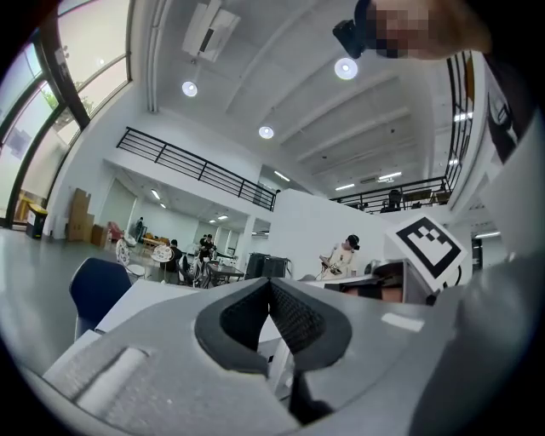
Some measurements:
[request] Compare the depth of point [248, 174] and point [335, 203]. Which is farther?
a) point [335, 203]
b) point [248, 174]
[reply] b) point [248, 174]
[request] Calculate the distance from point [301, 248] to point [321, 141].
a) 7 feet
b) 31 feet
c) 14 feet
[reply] c) 14 feet
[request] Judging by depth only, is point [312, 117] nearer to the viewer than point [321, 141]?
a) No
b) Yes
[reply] b) Yes
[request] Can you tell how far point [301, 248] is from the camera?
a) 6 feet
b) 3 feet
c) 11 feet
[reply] c) 11 feet
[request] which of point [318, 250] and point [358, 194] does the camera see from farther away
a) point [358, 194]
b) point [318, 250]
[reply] a) point [358, 194]
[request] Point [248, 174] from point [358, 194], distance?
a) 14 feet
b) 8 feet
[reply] a) 14 feet
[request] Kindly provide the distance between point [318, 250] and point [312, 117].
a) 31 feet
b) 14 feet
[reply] b) 14 feet
